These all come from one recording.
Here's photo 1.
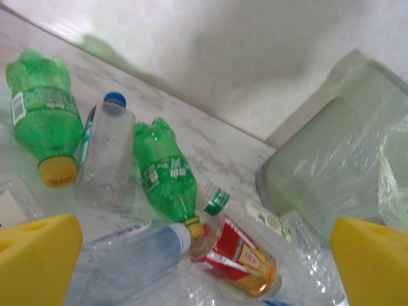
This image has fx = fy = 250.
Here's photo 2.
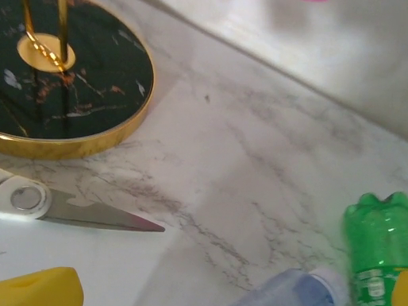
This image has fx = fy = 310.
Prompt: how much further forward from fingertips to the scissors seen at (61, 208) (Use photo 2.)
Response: 0.094 meters

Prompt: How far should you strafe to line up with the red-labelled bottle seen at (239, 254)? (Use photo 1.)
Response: 0.037 meters right

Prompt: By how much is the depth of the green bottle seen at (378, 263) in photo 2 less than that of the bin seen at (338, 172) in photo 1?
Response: 0.140 meters

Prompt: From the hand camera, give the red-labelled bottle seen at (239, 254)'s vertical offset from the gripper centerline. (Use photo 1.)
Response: 0.160 meters down

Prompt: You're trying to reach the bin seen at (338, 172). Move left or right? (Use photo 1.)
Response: right

